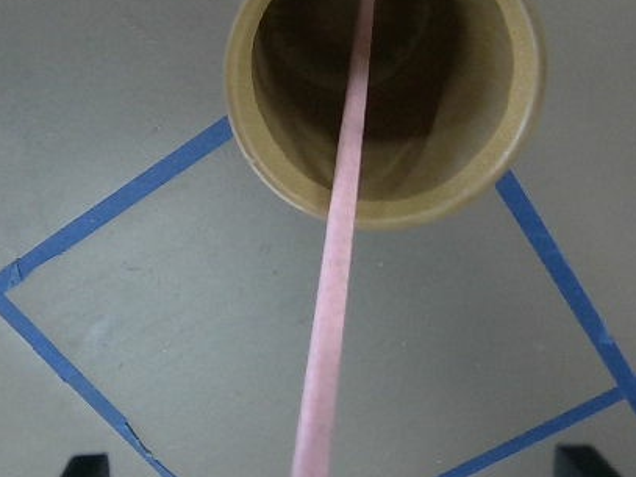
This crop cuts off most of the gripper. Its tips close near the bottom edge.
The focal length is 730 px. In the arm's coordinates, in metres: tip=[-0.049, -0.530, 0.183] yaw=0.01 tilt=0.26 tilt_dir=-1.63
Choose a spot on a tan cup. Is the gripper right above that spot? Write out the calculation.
Tan cup: pixel (455, 52)
Spot straight below the gripper: (327, 463)
Offset right in the picture ≈ 0.051 m
Offset up in the picture ≈ 0.068 m
Picture right, in the arm's axes = (cos(yaw), sin(yaw)) = (cos(0.01), sin(0.01)) = (1.000, 0.010)
Picture up, in the arm's axes = (-sin(yaw), cos(yaw)) = (-0.010, 1.000)
Move = offset right * picture right + offset up * picture up = 0.051 * (1.000, 0.010) + 0.068 * (-0.010, 1.000) = (0.050, 0.069) m
New position = tip + move = (-0.049, -0.530) + (0.050, 0.069) = (0.001, -0.461) m
Distance to move = sqrt(0.050^2 + 0.069^2) = 0.085 m
Lined up (within 0.02 m)? 0.085 >= 0.02, so no
